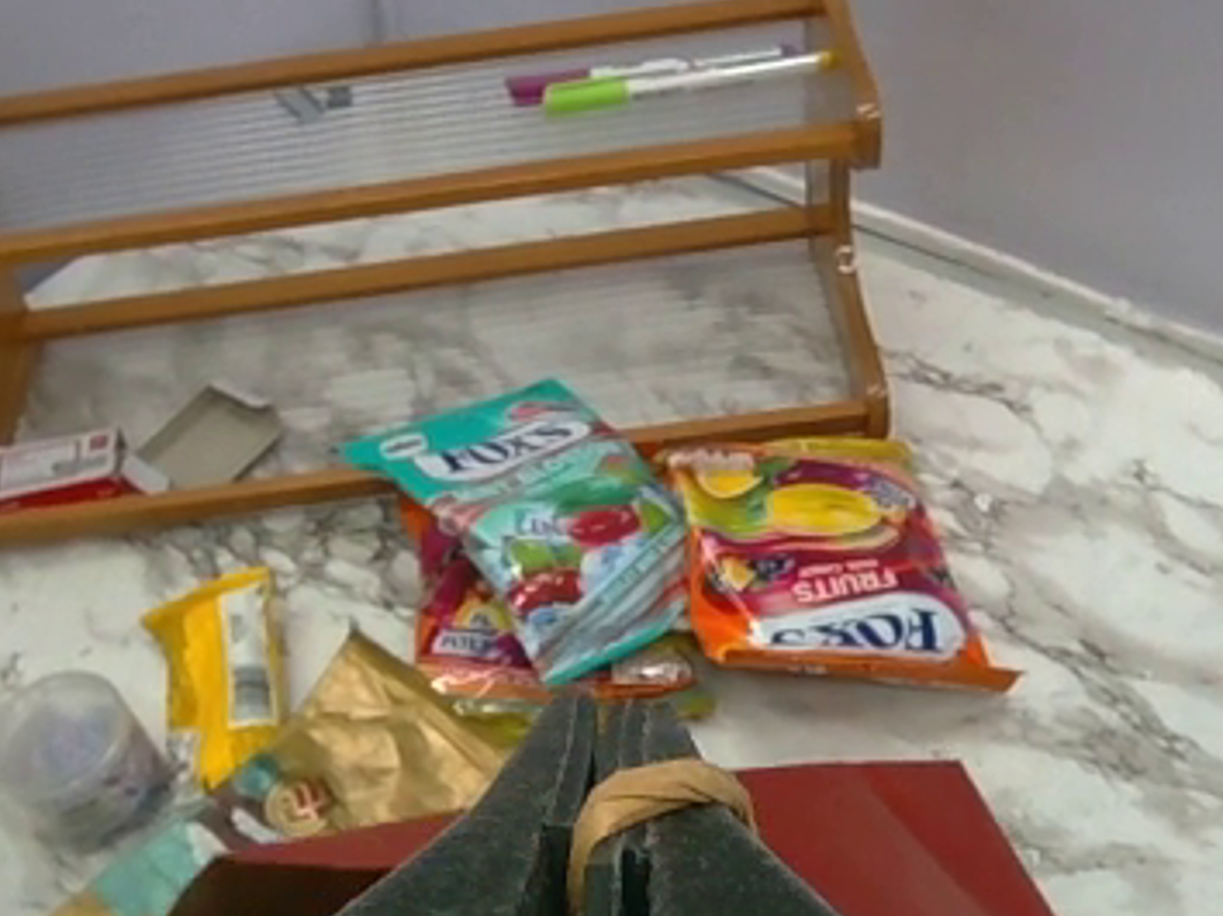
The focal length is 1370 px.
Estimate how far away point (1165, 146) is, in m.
0.70
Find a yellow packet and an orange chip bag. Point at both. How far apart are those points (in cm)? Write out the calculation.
Yellow packet: at (222, 630), depth ≈ 61.7 cm
Orange chip bag: at (820, 565), depth ≈ 60.1 cm
Offset across the image ≈ 27.1 cm
Depth offset = 61.7 - 60.1 = 1.6 cm
Straight-line distance = √(offset across the image² + depth offset²) = √(27.1² + 1.6²) = 27.1 cm
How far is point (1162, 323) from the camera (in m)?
0.75
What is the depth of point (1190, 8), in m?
0.64
